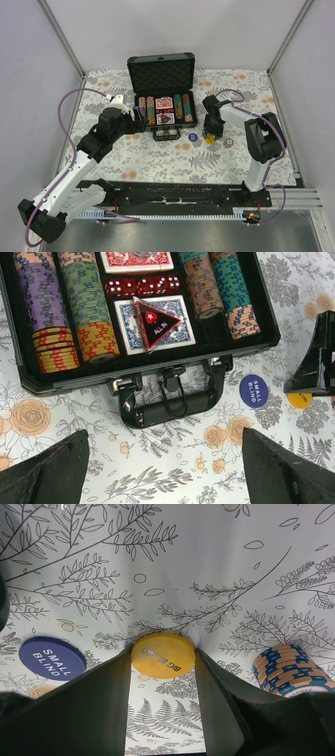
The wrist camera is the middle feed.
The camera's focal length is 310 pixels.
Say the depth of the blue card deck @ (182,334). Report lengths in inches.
~15.3 inches
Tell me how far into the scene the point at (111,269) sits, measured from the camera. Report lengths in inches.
~14.6 inches
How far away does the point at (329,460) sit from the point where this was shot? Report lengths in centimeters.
~47.0 centimeters
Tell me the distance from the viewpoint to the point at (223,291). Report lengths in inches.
~16.3 inches
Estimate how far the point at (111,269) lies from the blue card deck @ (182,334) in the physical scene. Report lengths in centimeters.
~11.2 centimeters
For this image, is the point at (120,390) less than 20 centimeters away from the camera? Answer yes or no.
no
